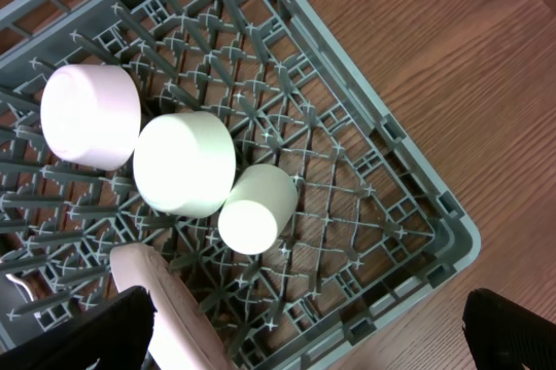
left/right shift for the pale pink bowl at pixel x=90, y=101 ... 0.215 metres to the left.
tool tip to the pale pink bowl at pixel x=90, y=101 along axis ... 0.255 metres.
the pale pink bowl at pixel x=90, y=101 up/down offset (gripper frame) ... 0.010 metres up.
